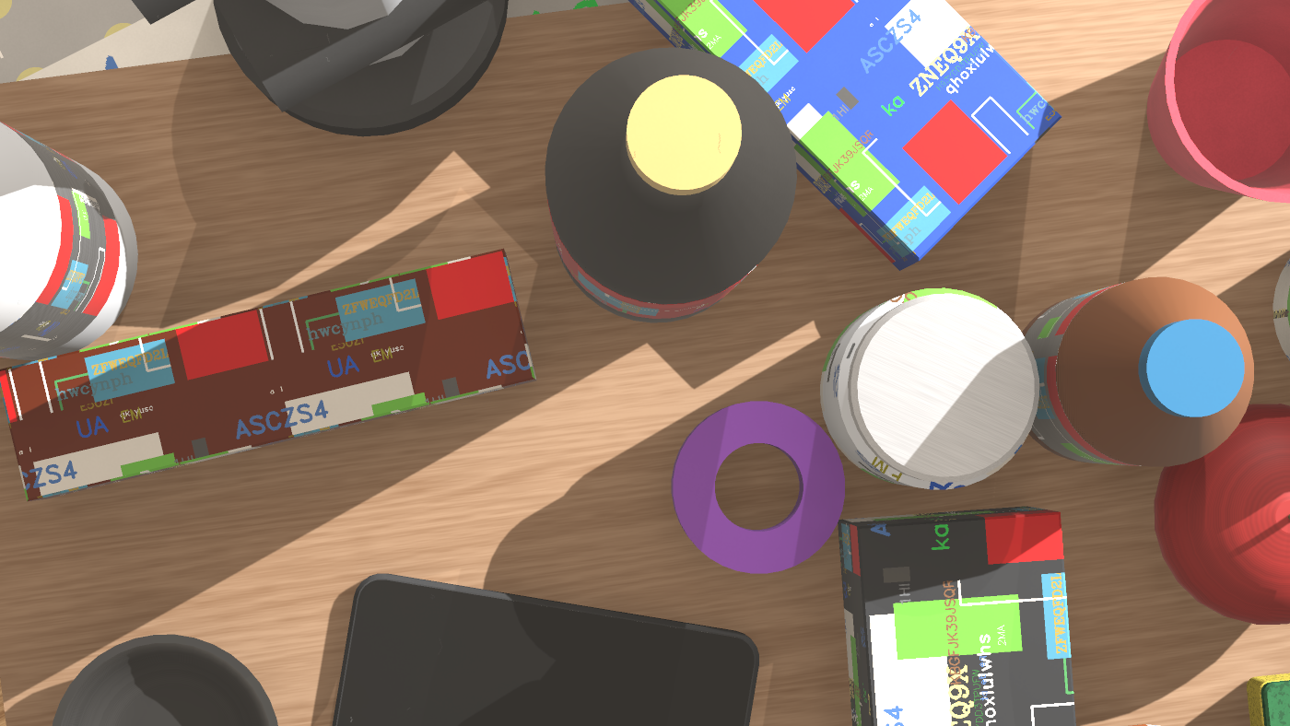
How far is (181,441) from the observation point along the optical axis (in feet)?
3.248

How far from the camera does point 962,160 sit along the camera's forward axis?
97.2cm

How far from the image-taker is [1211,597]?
3.222ft

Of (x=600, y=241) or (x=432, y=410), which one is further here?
(x=432, y=410)

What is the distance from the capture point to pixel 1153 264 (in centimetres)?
103.5

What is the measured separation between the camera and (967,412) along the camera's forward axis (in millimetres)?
933

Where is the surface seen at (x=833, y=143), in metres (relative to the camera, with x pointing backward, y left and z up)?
(-0.972, -0.065, 0.076)

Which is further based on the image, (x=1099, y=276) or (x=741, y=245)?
(x=1099, y=276)

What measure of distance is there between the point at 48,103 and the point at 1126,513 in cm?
42.3

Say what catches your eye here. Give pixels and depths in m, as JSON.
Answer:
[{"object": "bottle", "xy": [1140, 374], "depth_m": 0.866}, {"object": "box", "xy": [266, 375], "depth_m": 0.991}]

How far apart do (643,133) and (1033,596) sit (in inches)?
11.64

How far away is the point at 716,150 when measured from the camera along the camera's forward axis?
0.731 meters

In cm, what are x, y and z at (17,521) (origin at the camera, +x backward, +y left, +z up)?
(-102.4, 22.9, -5.8)

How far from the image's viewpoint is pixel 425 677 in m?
1.018

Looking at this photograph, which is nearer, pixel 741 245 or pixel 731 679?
pixel 741 245

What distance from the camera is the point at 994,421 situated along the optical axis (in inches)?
36.74

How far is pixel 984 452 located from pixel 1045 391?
3.6cm

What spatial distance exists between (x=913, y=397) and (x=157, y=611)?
0.293 meters
